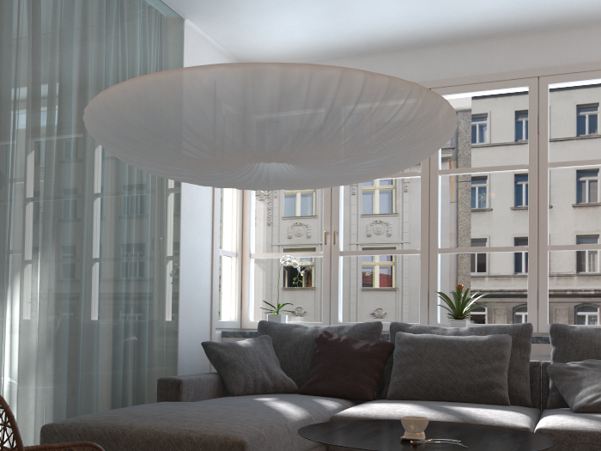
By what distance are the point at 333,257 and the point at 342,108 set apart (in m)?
2.95

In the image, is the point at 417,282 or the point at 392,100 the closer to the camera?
the point at 392,100

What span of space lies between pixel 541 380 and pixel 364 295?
58808 millimetres

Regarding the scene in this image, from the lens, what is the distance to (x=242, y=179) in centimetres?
324

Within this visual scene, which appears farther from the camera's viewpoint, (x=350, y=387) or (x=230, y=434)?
(x=350, y=387)

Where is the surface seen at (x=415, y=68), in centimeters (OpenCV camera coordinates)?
(78, -106, 540)

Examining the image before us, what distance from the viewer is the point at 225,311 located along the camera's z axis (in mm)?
38684

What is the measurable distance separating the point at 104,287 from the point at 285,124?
6.02ft

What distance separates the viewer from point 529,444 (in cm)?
237

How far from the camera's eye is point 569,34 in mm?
5087

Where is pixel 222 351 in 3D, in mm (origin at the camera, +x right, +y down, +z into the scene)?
(-461, 748, 4445)

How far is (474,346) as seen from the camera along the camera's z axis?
4241 millimetres

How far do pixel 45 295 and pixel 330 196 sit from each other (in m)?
2.48

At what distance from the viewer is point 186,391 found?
3998mm

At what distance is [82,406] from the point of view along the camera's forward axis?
12.2ft

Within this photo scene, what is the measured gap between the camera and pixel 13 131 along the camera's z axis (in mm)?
3360

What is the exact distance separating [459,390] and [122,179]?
2.18 metres

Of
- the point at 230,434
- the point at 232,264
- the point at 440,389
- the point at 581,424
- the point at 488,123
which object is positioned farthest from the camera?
the point at 488,123

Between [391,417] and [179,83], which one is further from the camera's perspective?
[391,417]

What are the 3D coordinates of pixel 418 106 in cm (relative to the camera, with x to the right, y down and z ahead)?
(39, -39, 264)

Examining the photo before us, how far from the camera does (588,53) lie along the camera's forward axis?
5030 millimetres

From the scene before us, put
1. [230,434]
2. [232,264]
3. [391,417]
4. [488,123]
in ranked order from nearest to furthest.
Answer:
1. [230,434]
2. [391,417]
3. [232,264]
4. [488,123]

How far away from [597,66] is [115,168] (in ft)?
10.0
